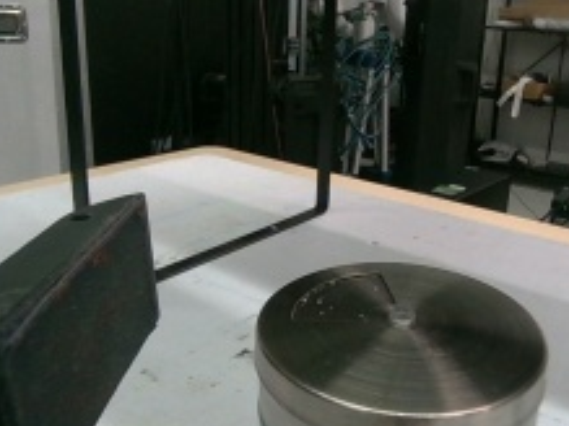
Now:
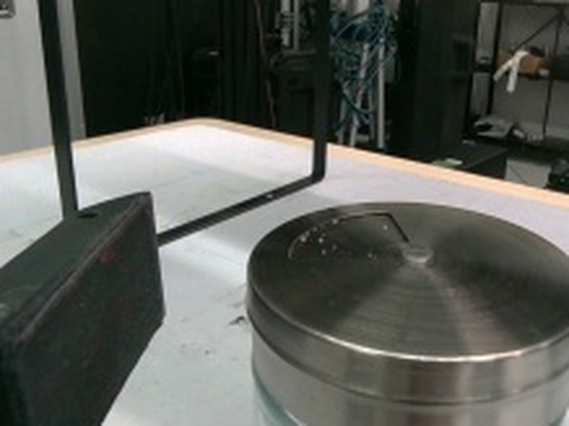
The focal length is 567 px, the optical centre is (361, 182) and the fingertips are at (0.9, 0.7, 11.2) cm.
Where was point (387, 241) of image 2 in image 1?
[376, 302]
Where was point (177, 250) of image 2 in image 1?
[185, 282]
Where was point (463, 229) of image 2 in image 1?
[443, 291]
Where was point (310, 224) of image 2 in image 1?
[311, 285]
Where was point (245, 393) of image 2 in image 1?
out of view
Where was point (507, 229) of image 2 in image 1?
[483, 292]
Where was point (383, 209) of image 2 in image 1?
[375, 269]
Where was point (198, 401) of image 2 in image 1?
out of view
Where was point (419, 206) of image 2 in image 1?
[406, 266]
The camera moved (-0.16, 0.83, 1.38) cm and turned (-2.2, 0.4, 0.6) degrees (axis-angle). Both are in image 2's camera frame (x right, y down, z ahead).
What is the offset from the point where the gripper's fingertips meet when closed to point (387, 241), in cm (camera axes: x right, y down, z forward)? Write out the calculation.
Match in image 1: (376, 302)
Lens distortion: small
Corrected for the turn = (376, 302) rotated by (2.2, -0.4, -0.6) degrees = (373, 279)
Parallax in y = 279 - 241 = 38 px
Pixels from centre = 279 - 182 = 97 px
Depth = (focal length · move down - pixels from centre · move ahead) / parallax = (567 · 0.83 - 97 · 1.38) / 38 = (470.61 - 133.86) / 38 = 336.75 / 38 = 8.9 cm
Right of the camera = (x - centre x) · depth / focal length = (387 - 361) · 8.9 / 567 = 0.4 cm
Down from the camera = (y - centre y) · depth / focal length = (241 - 182) · 8.9 / 567 = 0.9 cm
From the fingertips = (right, down, depth) - fingertips = (0.4, 0.9, 8.9) - (0.9, 0.7, 11.2) = (-0.5, 0.2, -2.3) cm
If I closed now, would that point be between the fingertips? yes
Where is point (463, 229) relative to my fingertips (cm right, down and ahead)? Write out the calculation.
Match in image 1: (443, 291)
Lens distortion: small
Corrected for the turn = (443, 291) rotated by (2.2, -0.4, -0.6) degrees = (439, 268)
Parallax in y = 268 - 229 = 39 px
Pixels from centre = 268 - 182 = 86 px
Depth = (focal length · move down - pixels from centre · move ahead) / parallax = (567 · 0.83 - 86 · 1.38) / 39 = (470.61 - 118.68) / 39 = 351.93 / 39 = 9.0 cm
Right of the camera = (x - centre x) · depth / focal length = (463 - 361) · 9.0 / 567 = 1.6 cm
Down from the camera = (y - centre y) · depth / focal length = (229 - 182) · 9.0 / 567 = 0.7 cm
From the fingertips = (right, down, depth) - fingertips = (1.6, 0.7, 9.0) - (0.9, 0.7, 11.2) = (0.7, 0.0, -2.2) cm
If I closed now, would that point be between the fingertips? yes
